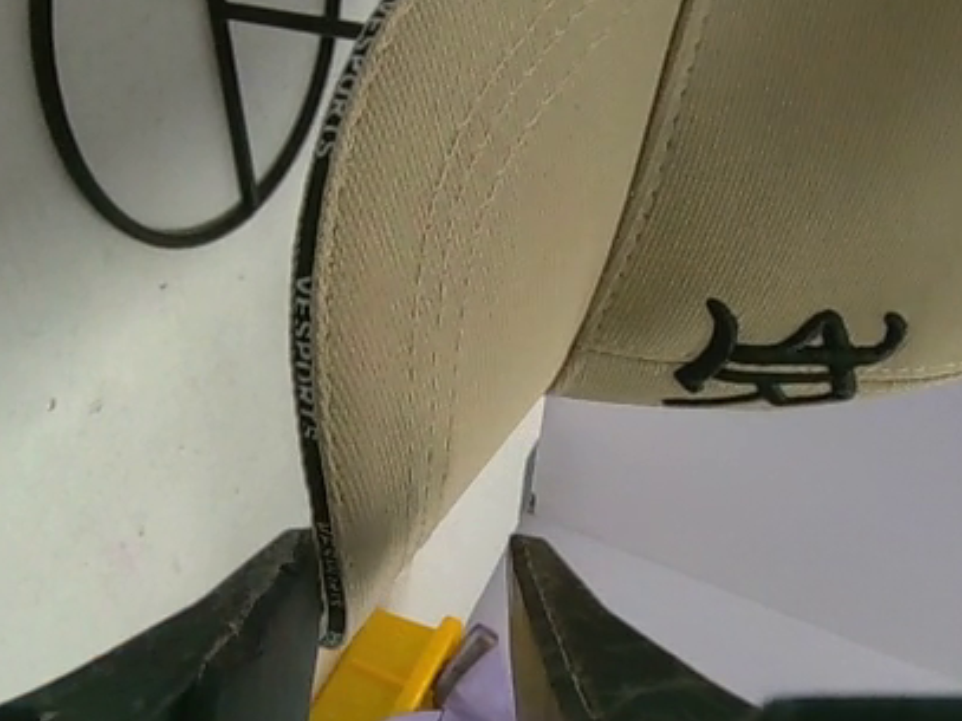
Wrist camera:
Which direction word would guide someone correctly about where the tan cap at (x=700, y=133) is relative to the brim at (x=495, y=95), left or right? right
If a robot asked for the leftmost of the brim at (x=495, y=95) and the tan cap at (x=700, y=133) picked the brim at (x=495, y=95), did it make a mistake? no
